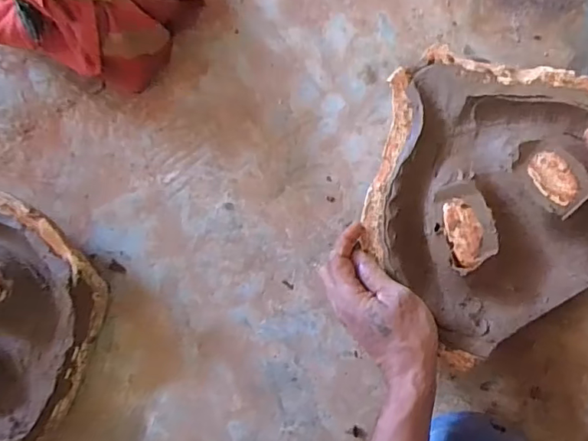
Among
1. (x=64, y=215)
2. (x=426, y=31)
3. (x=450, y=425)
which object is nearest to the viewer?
(x=450, y=425)

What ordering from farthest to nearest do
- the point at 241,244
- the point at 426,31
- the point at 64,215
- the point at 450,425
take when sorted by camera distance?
1. the point at 64,215
2. the point at 241,244
3. the point at 426,31
4. the point at 450,425

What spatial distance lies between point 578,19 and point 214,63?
0.372m

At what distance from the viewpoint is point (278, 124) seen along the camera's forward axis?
0.549m

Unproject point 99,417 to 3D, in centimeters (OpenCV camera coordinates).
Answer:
(-21.3, 22.4, 60.4)

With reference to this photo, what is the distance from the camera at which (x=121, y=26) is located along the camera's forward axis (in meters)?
0.537

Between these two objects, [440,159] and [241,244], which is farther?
[241,244]

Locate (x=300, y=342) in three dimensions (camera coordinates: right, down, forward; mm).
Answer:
(10, 131, 542)

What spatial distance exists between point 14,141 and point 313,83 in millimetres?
352

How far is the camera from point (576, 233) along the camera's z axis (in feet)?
1.409

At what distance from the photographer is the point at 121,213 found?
599 millimetres

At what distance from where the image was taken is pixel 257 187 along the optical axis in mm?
556

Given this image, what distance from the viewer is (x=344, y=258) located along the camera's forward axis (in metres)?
0.450

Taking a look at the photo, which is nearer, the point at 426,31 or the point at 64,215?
the point at 426,31

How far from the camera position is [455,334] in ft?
1.422

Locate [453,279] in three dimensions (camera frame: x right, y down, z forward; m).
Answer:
(0.151, 0.056, 0.457)

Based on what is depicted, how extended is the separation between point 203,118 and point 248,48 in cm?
8.8

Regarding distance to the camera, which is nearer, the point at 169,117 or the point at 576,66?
the point at 576,66

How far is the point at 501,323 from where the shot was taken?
437mm

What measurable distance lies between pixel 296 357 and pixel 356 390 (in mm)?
73

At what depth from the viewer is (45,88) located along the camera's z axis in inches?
24.59

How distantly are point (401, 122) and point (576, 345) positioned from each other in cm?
28.0

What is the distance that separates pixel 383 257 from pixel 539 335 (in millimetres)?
182
